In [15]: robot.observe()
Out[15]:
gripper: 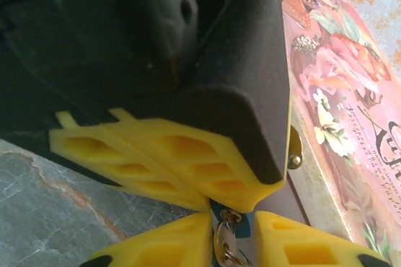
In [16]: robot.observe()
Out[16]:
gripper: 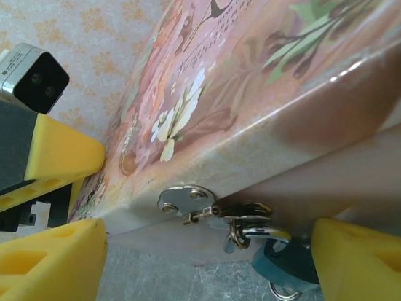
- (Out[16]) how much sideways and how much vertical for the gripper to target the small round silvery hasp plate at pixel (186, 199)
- 0.6 centimeters left, 1.8 centimeters up
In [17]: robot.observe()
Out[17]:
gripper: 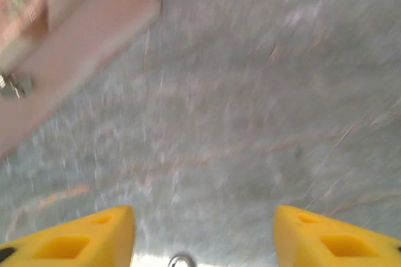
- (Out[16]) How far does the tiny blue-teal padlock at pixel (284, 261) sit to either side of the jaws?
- 2.8 centimeters right
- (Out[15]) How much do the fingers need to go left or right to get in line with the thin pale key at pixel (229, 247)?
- 0.2 centimeters left
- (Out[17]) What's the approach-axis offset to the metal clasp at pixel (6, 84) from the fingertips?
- 11.2 centimeters
